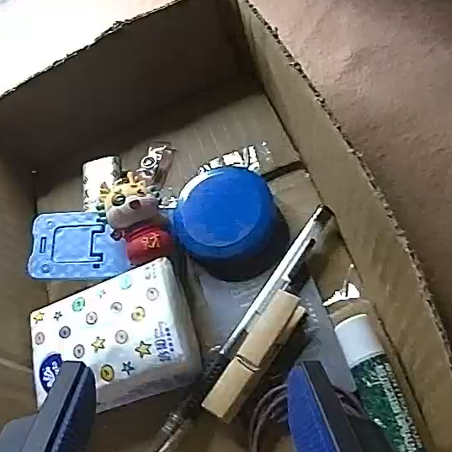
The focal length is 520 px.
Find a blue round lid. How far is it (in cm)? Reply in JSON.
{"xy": [225, 221], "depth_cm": 24.2}
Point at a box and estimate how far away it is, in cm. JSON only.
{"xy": [356, 180], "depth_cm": 19.0}
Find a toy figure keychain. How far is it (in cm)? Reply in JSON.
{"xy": [135, 215], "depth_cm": 24.4}
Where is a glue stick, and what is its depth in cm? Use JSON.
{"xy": [372, 371], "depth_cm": 18.6}
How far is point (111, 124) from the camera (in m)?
0.314
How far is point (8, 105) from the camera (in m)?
0.285
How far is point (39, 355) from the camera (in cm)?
23.0
